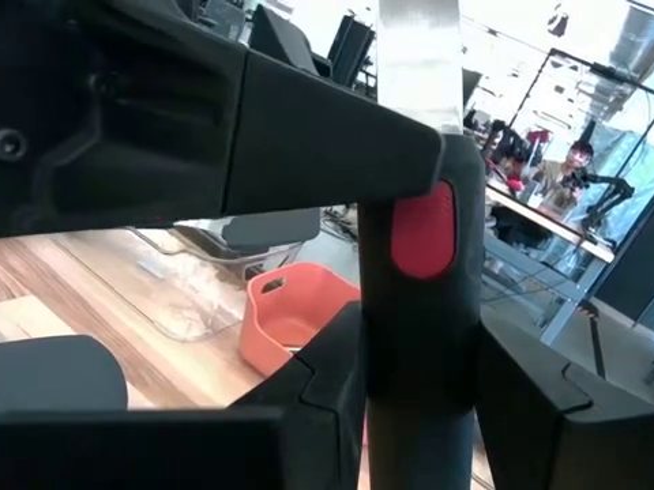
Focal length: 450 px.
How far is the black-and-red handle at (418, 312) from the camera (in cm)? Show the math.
True size ≈ 2.3 cm
Endpoints: (364, 312), (478, 312)
Apparent size = 478 - 364 = 114 px
Distance from the camera = focal length * true size / apparent size = 450 * 2.3 / 114 = 9.1 cm
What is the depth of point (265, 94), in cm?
7.6
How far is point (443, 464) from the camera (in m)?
0.10
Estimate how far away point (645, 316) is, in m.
4.37
